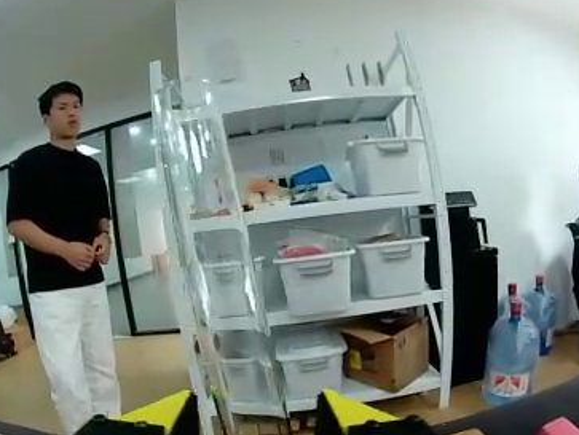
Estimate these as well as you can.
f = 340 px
distance from camera to pixel (270, 204) (feet) = 4.6
pixel (434, 321) camera distance (feet) = 4.8
pixel (351, 23) observed depth (feet) = 6.0
front-most of pixel (117, 349), pixel (295, 164) = pixel (295, 164)
estimated depth of pixel (99, 301) (feet) = 3.9
pixel (434, 373) depth estimate (feet) = 4.6
range pixel (99, 301) to pixel (117, 349) (feet) = 6.4
true distance pixel (434, 373) to pixel (434, 321) (feet) = 0.9
